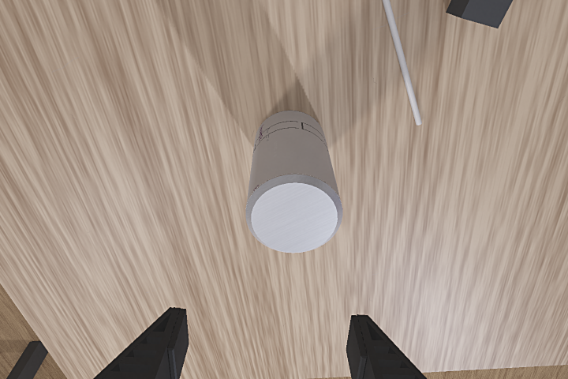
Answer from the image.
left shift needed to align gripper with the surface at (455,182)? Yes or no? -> No.
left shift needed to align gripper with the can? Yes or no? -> No.
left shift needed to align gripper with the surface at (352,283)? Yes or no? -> No.
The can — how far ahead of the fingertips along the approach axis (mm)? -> 112mm.
